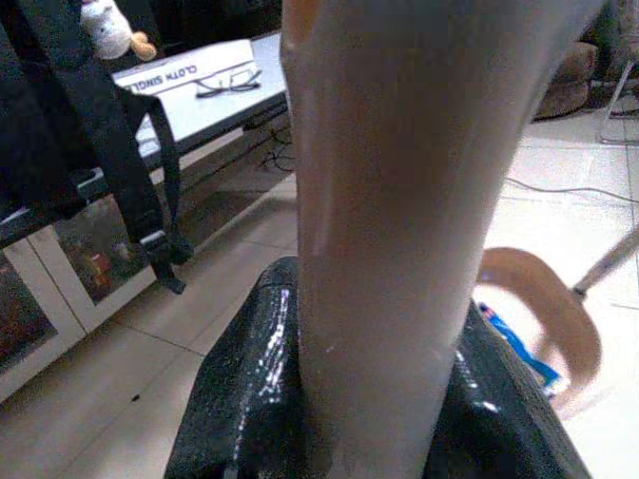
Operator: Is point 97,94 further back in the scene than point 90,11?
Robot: No
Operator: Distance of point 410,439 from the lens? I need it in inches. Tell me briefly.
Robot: Roughly 2.3in from the viewpoint.
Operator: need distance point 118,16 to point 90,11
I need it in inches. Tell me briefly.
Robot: About 1.7in, straight-line.
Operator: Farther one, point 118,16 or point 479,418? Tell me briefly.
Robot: Probably point 118,16.
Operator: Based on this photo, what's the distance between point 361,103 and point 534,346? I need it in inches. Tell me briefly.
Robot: It's about 22.2in.
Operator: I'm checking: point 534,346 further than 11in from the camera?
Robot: Yes
